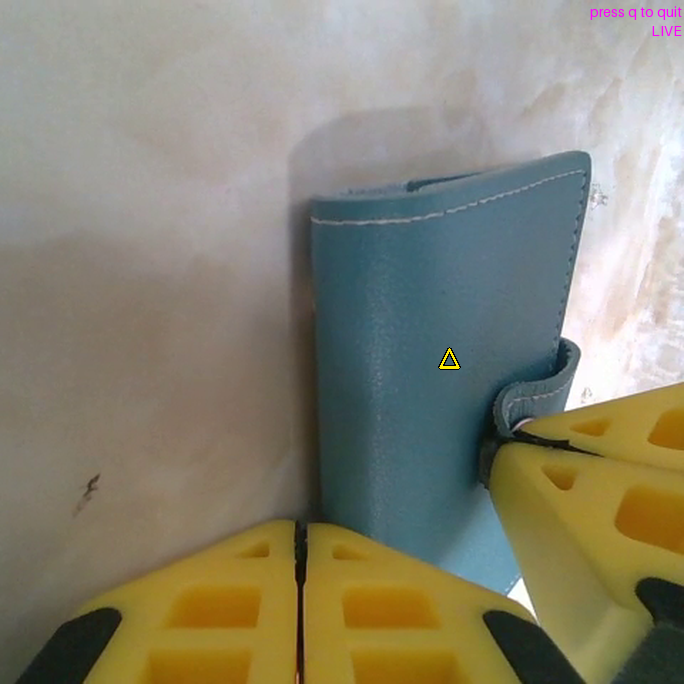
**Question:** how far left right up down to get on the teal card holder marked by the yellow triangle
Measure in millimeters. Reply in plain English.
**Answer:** Move 23 millimeters right and 31 millimeters up.

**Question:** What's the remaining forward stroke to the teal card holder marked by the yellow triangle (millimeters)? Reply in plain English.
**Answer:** Something like 11 millimeters.

